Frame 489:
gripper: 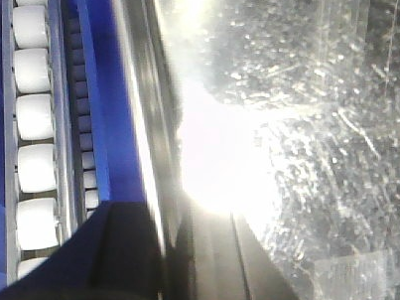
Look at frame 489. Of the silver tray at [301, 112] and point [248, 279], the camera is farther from the silver tray at [301, 112].
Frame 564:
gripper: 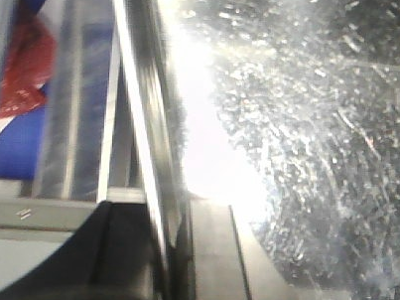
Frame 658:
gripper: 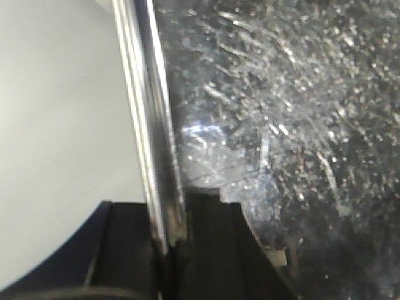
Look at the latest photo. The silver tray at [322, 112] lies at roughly 16.3 centimeters from the camera.
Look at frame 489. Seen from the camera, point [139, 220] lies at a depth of 10.9 centimeters.
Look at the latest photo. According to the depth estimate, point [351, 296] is 16.9 centimeters from the camera.
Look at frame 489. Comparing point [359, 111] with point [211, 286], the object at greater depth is point [359, 111].
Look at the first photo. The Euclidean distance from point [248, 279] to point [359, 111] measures 9.9 centimeters.
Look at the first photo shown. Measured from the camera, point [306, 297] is 16.1 centimeters away.
